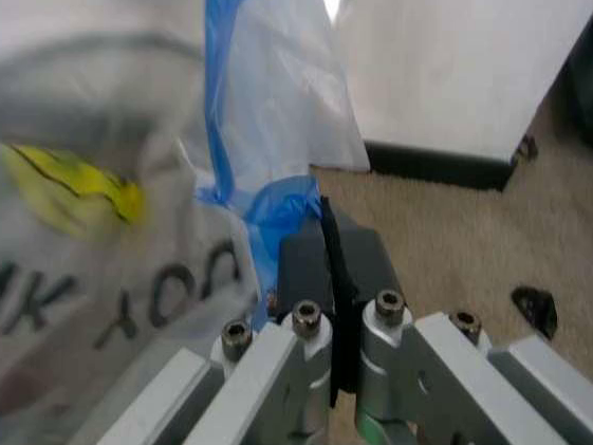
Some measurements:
<question>What's the camera's distance to pixel (497, 111)?
A) 1.294 metres
B) 0.838 metres
C) 2.000 metres
D) 0.542 metres</question>
<answer>D) 0.542 metres</answer>
<question>What's the camera's distance to pixel (415, 207)?
A) 0.587 metres
B) 1.074 metres</question>
<answer>A) 0.587 metres</answer>
<question>What's the camera's distance to pixel (352, 205)?
A) 0.575 metres
B) 0.285 metres</question>
<answer>A) 0.575 metres</answer>
<question>What's the camera's distance to pixel (400, 4)?
A) 0.137 metres
B) 0.456 metres
C) 0.250 metres
D) 0.832 metres</question>
<answer>B) 0.456 metres</answer>
